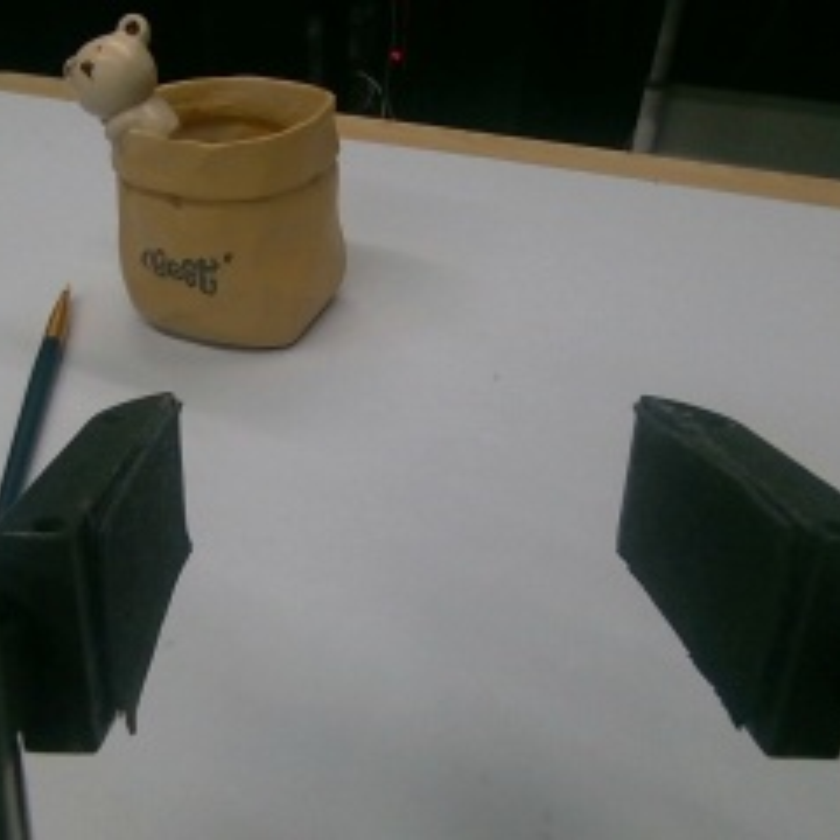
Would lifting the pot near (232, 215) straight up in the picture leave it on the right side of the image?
no
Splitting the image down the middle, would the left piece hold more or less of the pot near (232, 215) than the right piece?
more
